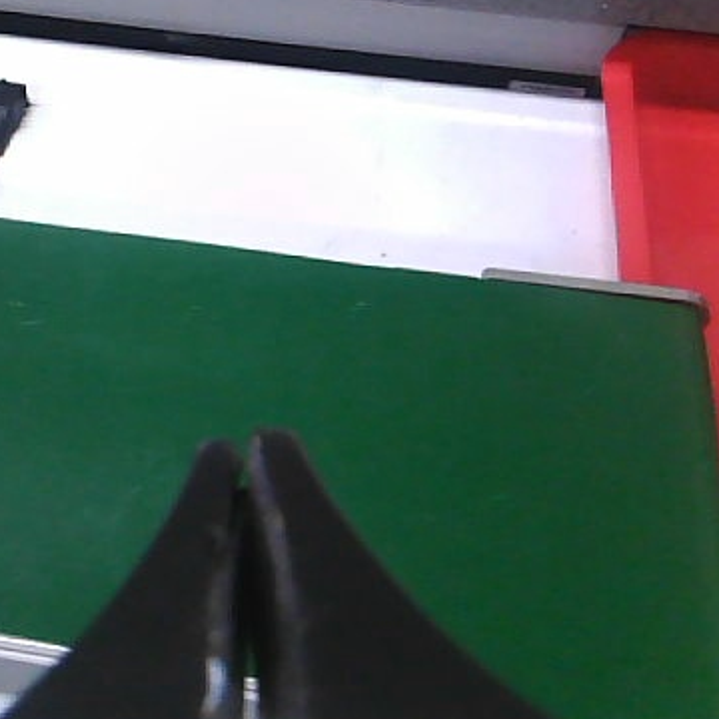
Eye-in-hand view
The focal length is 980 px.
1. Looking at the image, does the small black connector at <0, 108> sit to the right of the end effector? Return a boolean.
False
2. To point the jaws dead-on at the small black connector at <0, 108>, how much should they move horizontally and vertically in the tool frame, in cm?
12.3 left, 3.6 down
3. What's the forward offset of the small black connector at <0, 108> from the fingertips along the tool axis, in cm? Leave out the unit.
38.2
